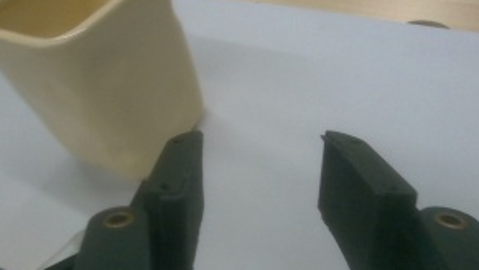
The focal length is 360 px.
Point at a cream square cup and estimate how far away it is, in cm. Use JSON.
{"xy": [78, 33], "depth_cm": 15.1}
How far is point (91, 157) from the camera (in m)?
0.231
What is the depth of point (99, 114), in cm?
18.1
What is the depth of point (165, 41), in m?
0.195
